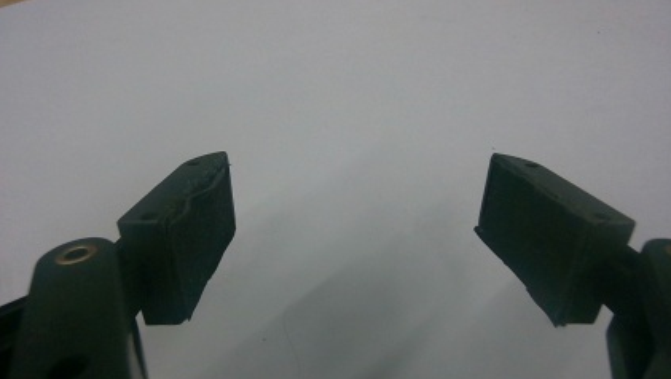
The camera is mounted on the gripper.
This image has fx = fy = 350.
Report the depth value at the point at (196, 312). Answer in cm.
It's roughly 12.4 centimeters from the lens.
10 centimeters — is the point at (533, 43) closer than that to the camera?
no
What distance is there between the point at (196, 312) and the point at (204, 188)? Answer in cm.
6.1 centimeters
